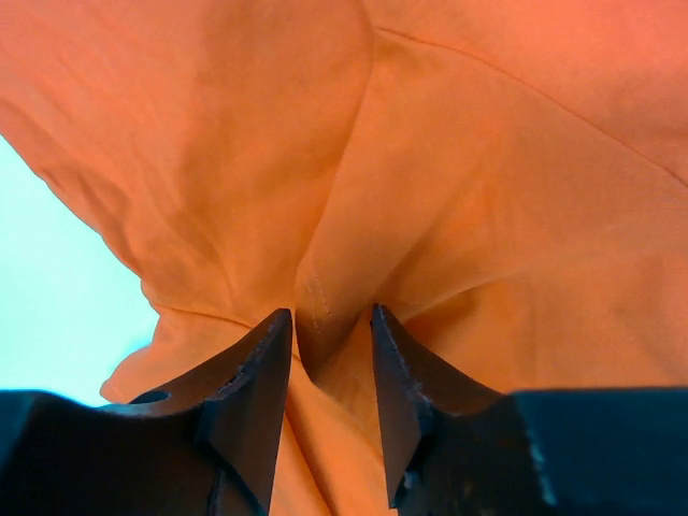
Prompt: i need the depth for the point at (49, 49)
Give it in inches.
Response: Around 6.2 inches.

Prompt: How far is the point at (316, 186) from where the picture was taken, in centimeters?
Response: Depth: 15.3 centimeters.

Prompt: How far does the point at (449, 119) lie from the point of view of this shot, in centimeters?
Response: It's about 13.0 centimeters away.

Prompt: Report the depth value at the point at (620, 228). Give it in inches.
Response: Looks like 5.1 inches.

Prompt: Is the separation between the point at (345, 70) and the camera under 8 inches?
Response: Yes

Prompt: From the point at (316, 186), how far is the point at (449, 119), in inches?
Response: Roughly 2.0 inches.

